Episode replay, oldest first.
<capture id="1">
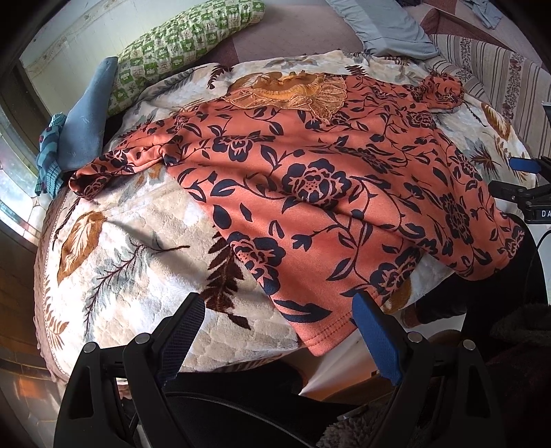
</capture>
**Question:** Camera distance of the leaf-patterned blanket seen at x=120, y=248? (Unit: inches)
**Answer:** Seen from the camera, the leaf-patterned blanket seen at x=120, y=248 lies at a depth of 8.9 inches.

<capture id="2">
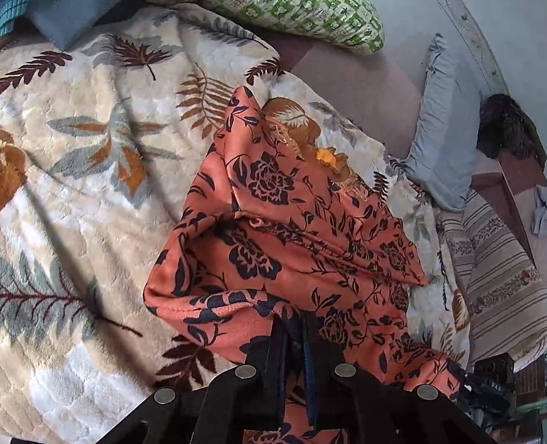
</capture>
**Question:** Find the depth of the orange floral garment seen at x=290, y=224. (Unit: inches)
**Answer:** Along the camera's viewing axis, the orange floral garment seen at x=290, y=224 is 11.7 inches out.

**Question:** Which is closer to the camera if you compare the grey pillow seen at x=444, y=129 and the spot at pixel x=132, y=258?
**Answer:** Measured from the camera, the closer of the grey pillow seen at x=444, y=129 and the spot at pixel x=132, y=258 is the spot at pixel x=132, y=258.

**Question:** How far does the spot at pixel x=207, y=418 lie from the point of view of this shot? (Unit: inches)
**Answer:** The spot at pixel x=207, y=418 has a depth from the camera of 2.3 inches.

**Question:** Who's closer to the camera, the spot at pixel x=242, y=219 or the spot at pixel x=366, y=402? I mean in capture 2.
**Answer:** Measured from the camera, the closer of the spot at pixel x=242, y=219 and the spot at pixel x=366, y=402 is the spot at pixel x=366, y=402.

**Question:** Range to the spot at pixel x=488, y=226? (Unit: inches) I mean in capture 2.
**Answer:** From the look of it, the spot at pixel x=488, y=226 is 30.2 inches from the camera.

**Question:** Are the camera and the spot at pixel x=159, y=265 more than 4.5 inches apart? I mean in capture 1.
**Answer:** Yes

